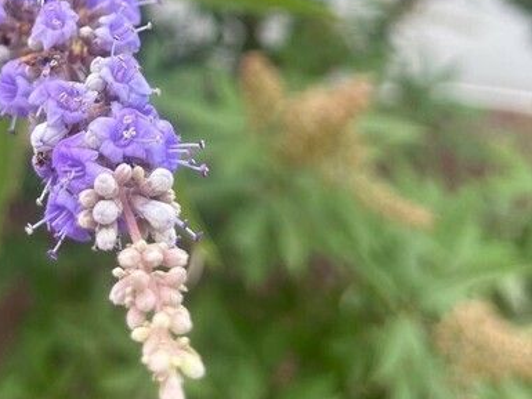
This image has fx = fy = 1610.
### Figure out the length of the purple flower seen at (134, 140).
13 mm

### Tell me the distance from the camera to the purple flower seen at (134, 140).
224 mm

